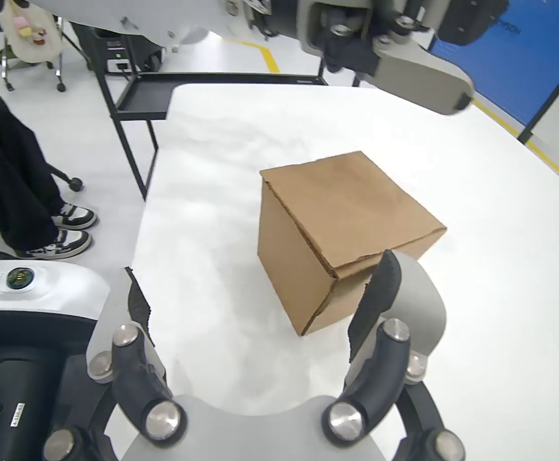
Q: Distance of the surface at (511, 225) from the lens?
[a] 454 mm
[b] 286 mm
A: [b] 286 mm
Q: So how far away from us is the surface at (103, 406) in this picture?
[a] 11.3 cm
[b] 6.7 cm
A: [b] 6.7 cm
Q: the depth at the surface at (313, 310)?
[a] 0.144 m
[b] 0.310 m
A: [a] 0.144 m
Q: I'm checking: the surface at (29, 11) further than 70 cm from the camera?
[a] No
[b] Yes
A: [b] Yes
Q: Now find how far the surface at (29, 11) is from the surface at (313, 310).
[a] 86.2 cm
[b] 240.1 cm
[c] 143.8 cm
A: [b] 240.1 cm
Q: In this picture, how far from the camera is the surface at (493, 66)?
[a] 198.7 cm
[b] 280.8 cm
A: [a] 198.7 cm
